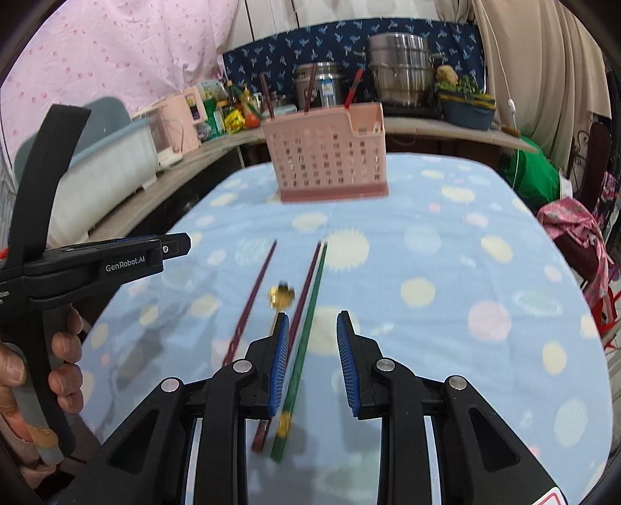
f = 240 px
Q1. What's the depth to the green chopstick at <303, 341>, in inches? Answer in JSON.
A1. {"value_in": 8.0}

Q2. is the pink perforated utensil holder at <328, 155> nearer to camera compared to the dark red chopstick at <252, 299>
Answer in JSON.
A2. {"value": false}

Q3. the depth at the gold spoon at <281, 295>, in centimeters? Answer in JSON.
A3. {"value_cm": 23.9}

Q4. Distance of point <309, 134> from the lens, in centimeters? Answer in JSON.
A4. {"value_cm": 31.8}

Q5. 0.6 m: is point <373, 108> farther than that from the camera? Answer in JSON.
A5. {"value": false}

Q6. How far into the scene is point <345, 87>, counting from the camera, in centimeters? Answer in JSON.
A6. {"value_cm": 86.5}

